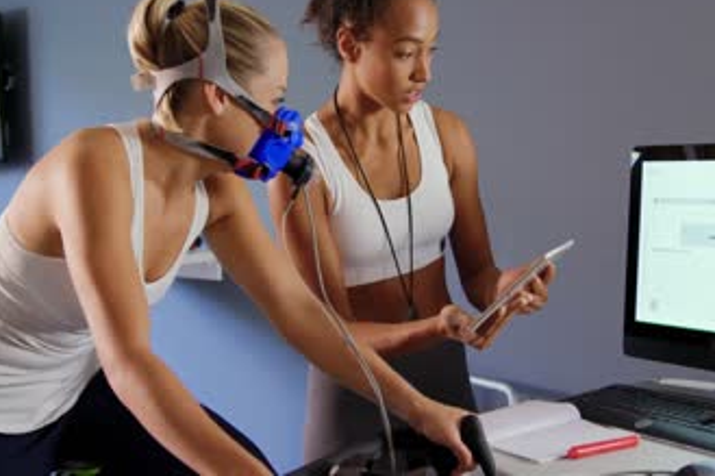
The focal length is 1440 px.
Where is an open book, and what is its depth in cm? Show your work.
Position in the image: (550, 431)
Edge pixels: (481, 422), (637, 442)
Size in the image = √((637 − 481)² + (442 − 422)²) = 157 px
Actual size ≈ 26.1 cm
Distance from the camera = focal length × actual size ÷ size in the image = 1440 × 26.1 ÷ 157 = 239.4 cm
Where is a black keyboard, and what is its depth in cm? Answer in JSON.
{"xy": [692, 420], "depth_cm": 241.2}
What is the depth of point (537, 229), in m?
3.639
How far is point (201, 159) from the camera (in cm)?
253.9
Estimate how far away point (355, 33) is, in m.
2.780
